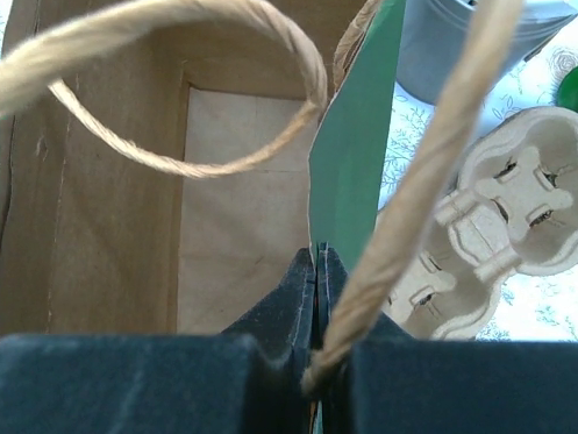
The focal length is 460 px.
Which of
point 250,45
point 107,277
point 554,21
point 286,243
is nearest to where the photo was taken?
point 554,21

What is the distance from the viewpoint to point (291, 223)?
380 mm

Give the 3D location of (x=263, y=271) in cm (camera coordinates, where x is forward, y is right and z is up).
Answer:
(37.8, -2.0, -4.4)

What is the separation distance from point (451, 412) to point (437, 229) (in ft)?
0.992

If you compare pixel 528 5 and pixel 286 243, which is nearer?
pixel 528 5

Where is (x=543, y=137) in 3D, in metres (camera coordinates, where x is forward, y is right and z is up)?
(0.314, 0.184, 0.057)

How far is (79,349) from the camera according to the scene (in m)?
0.035

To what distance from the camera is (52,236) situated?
0.651 ft

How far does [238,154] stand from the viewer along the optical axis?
0.377 m

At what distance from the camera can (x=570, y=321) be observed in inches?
13.97

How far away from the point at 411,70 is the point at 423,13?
0.270 ft

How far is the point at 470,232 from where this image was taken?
0.302m

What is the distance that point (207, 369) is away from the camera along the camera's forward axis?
0.110 ft

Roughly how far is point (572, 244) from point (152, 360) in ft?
1.079

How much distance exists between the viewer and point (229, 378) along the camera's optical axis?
1.31 inches

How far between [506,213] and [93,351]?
34.9cm

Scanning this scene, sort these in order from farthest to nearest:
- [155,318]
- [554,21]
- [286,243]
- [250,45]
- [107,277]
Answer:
1. [286,243]
2. [155,318]
3. [250,45]
4. [107,277]
5. [554,21]

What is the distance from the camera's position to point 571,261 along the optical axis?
0.293m

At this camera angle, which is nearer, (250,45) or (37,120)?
(37,120)

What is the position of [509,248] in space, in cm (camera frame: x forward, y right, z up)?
(30.1, 15.0, -2.1)

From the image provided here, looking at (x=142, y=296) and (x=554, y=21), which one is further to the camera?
(x=142, y=296)

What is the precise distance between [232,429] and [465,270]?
0.313 m

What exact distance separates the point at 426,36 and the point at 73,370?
289mm
